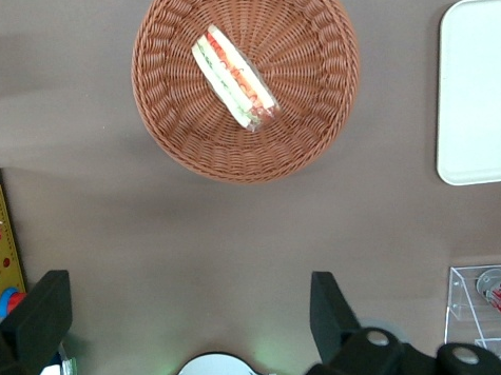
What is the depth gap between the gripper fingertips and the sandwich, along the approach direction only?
About 13.7 in

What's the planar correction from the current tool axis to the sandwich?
1.0 in right; 3.1 in up

